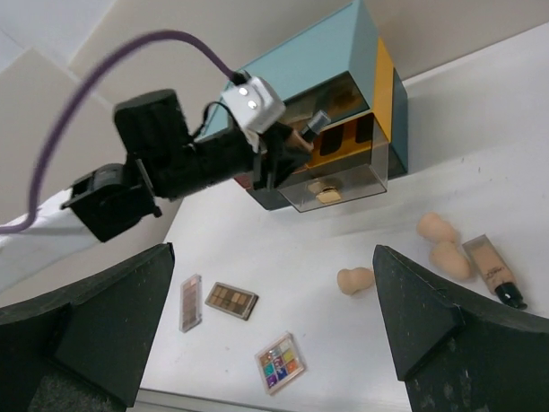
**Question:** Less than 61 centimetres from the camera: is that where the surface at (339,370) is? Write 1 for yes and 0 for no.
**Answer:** 1

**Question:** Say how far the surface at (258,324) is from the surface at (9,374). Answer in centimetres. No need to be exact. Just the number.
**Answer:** 59

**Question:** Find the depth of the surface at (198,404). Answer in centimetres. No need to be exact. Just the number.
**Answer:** 60

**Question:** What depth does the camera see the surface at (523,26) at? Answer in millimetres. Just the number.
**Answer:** 669

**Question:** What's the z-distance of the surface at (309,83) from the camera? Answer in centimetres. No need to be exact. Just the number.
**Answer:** 54

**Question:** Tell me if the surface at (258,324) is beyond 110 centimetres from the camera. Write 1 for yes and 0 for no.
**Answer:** 0

